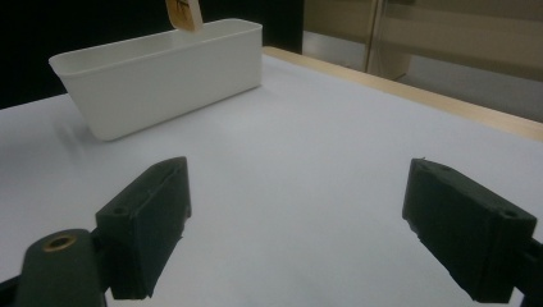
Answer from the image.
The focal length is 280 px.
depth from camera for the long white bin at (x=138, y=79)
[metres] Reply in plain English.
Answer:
The camera is separated from the long white bin at (x=138, y=79) by 0.339 metres.
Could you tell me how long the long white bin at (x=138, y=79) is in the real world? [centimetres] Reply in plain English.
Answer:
Measured along its longest side, the long white bin at (x=138, y=79) is about 25.9 centimetres.
